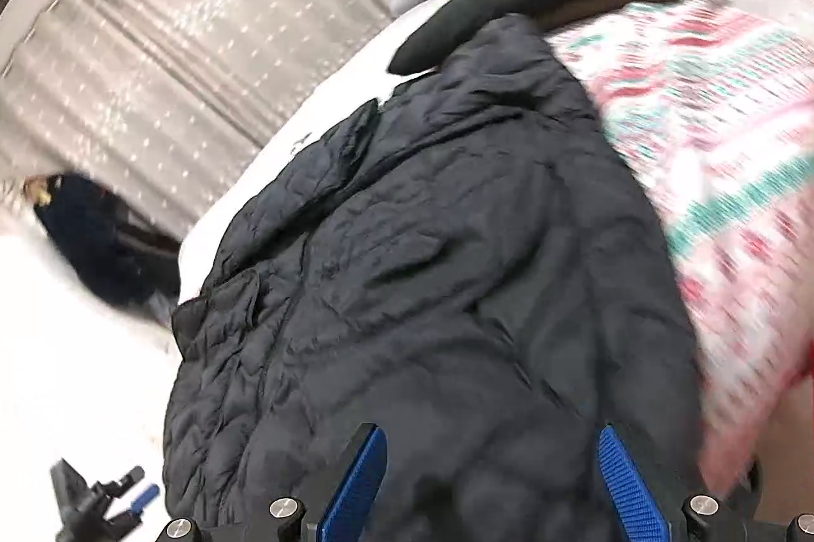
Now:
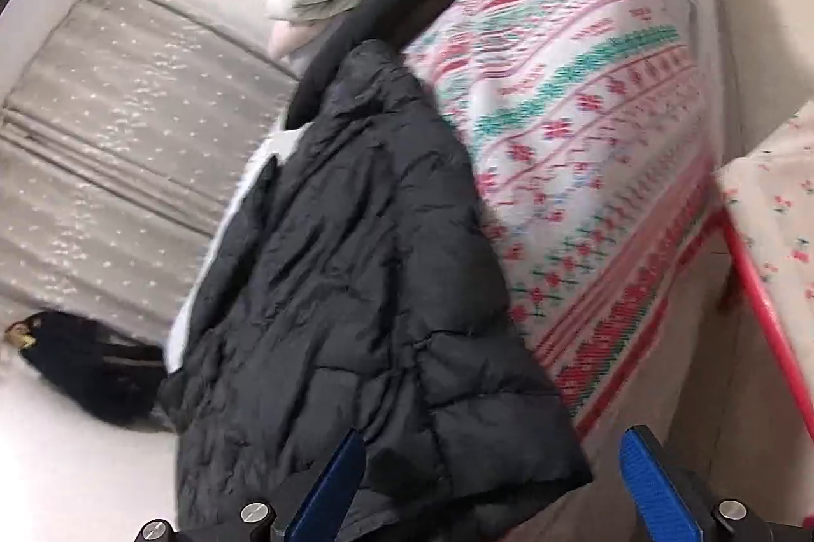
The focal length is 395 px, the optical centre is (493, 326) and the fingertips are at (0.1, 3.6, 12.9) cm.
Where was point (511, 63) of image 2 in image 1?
[708, 132]
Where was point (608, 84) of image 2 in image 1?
[801, 209]
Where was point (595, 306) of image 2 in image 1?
[734, 441]
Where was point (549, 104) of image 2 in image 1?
[754, 212]
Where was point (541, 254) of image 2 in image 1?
[723, 389]
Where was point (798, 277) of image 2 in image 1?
out of view
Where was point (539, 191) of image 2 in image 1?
[735, 318]
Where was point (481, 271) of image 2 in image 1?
[674, 391]
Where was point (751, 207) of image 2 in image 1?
out of view
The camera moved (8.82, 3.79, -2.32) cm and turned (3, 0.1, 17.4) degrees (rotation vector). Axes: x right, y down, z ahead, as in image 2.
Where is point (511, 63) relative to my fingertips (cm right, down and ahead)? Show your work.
In image 1: (708, 132)
Lens distortion: too large to triangulate
Depth ≈ 24.3 cm
Right of the camera ≈ 1.3 cm
Down from the camera ≈ -19.4 cm
Offset = (right, down, depth) − fingertips = (1.3, -19.4, 24.3) − (0.1, 3.6, 12.9) = (1.2, -23.0, 11.4) cm
Between the fingers? no
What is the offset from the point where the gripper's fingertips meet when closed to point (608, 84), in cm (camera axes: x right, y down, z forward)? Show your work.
In image 1: (801, 209)
Lens distortion: too large to triangulate
Depth ≈ 20.9 cm
Right of the camera ≈ 7.3 cm
Down from the camera ≈ -15.4 cm
Offset = (right, down, depth) − fingertips = (7.3, -15.4, 20.9) − (0.1, 3.6, 12.9) = (7.2, -19.0, 8.0) cm
Between the fingers? no
